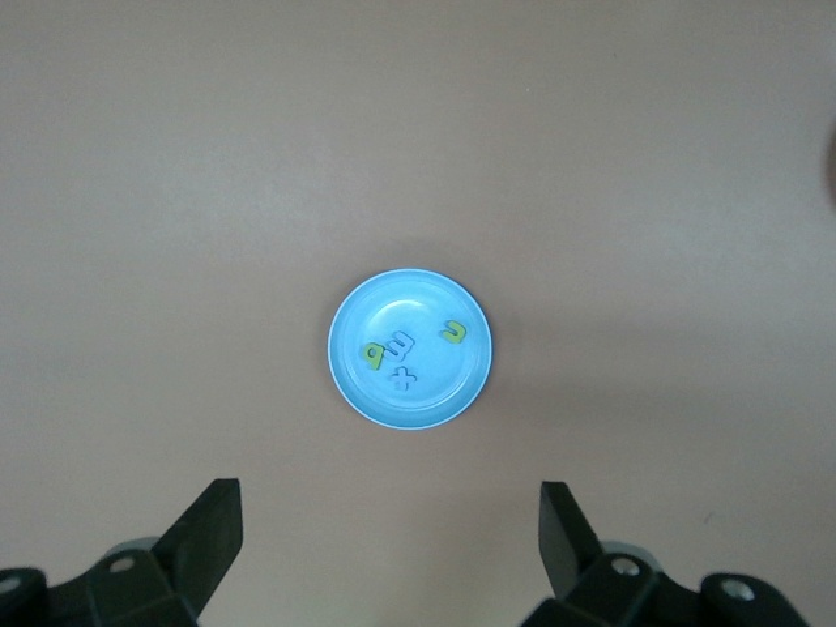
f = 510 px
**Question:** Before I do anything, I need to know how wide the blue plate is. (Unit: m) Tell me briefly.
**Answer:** About 0.200 m, judging by the image.

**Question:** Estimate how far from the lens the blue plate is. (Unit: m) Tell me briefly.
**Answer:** 0.638 m from the camera.

